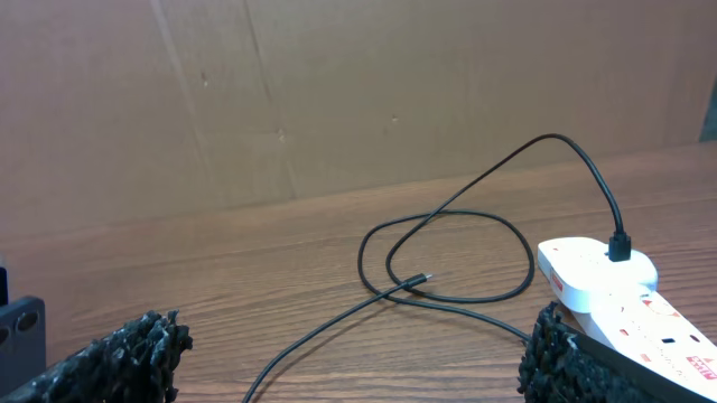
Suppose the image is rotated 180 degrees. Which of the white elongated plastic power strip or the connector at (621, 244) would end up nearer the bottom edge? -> the connector
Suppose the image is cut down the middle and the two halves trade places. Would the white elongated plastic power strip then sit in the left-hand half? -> yes
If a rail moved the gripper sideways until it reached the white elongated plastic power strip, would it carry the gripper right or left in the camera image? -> right
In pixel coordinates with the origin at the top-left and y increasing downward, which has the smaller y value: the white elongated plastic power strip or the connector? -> the connector
